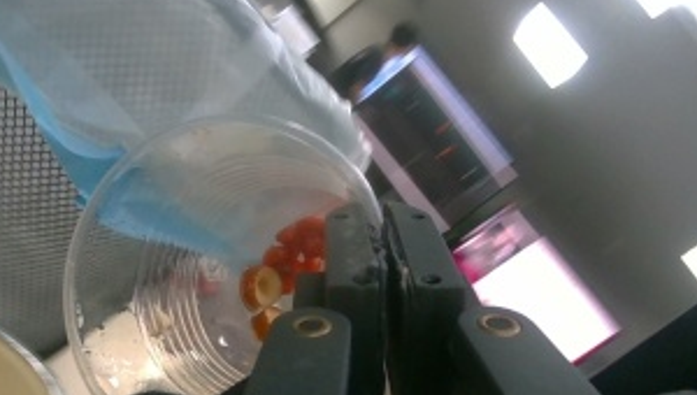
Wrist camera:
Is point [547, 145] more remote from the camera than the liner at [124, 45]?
Yes

